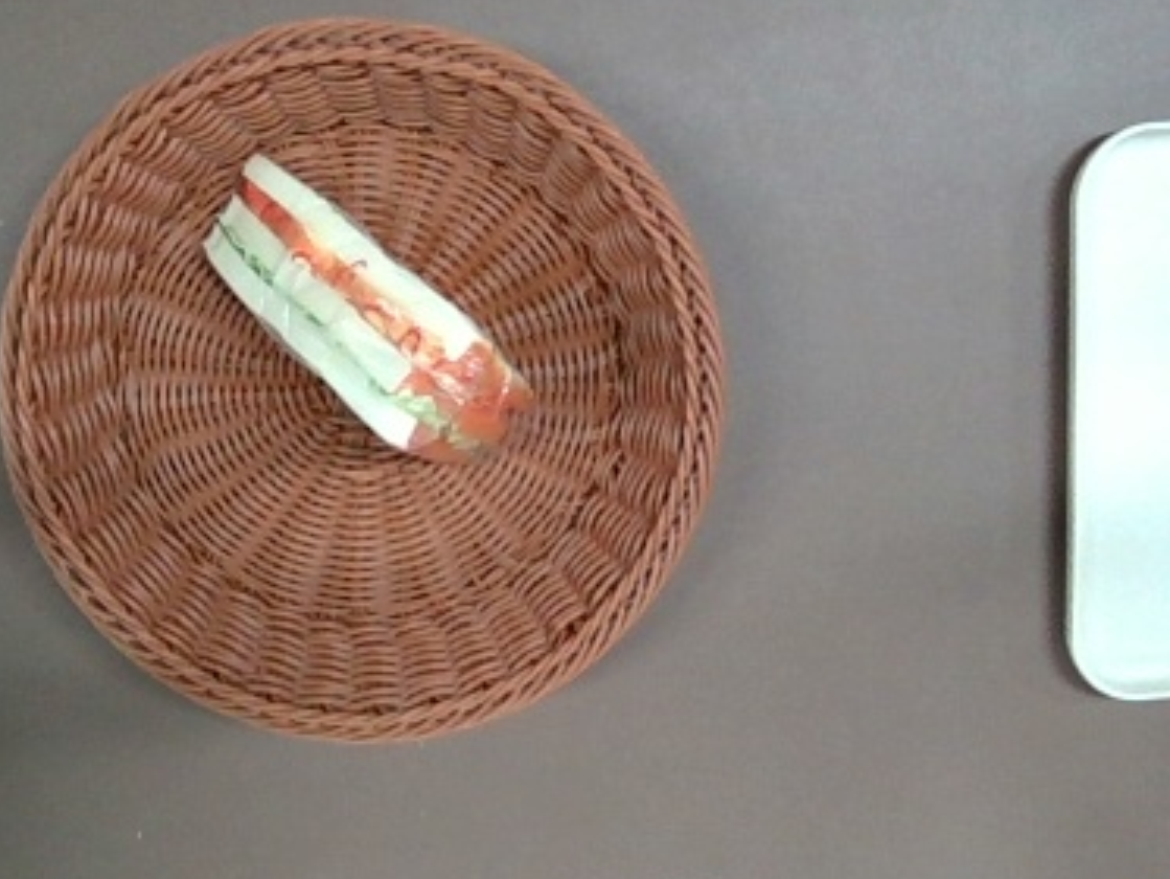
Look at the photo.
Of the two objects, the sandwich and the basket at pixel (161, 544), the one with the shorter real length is the sandwich.
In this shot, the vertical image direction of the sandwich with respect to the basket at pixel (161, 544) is up.
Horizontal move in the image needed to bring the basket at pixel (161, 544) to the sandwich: right.
